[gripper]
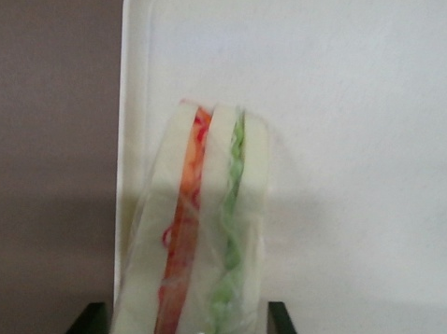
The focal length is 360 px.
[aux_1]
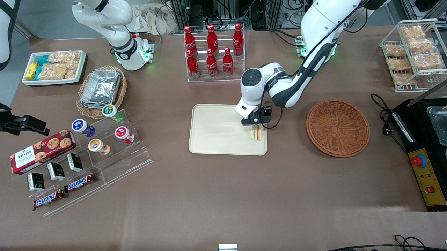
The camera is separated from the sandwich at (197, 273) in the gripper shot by 14 centimetres.
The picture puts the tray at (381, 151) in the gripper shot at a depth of 18 centimetres.
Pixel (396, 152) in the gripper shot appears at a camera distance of 18 centimetres.
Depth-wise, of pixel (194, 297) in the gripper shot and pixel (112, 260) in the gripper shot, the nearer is pixel (194, 297) in the gripper shot.
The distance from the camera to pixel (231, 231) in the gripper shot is 15 centimetres.
